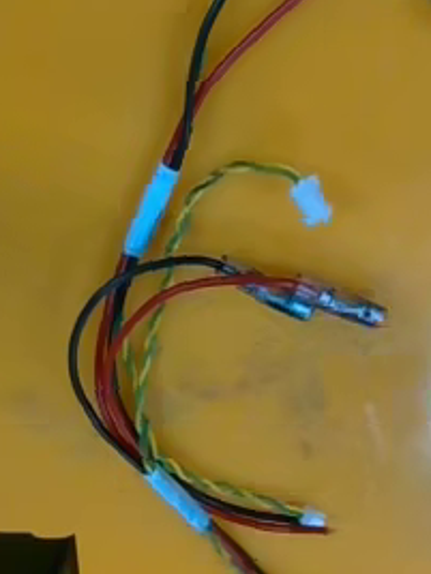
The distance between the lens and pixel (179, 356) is 0.198 m.
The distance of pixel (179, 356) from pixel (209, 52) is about 0.074 m.
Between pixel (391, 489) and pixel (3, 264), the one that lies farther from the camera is pixel (391, 489).
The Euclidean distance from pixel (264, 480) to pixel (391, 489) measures 0.032 m.
